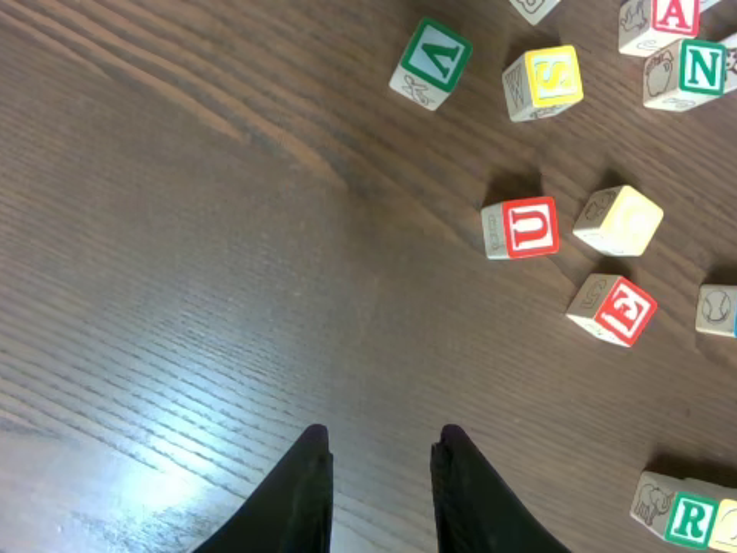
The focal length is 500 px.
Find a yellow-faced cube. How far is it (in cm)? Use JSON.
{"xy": [622, 215], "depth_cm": 27.2}
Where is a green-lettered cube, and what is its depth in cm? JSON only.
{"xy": [438, 52], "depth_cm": 25.3}
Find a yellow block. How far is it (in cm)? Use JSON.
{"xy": [553, 62], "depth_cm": 26.3}
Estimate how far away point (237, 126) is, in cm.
26.9
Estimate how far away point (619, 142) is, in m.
0.304
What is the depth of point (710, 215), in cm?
31.6
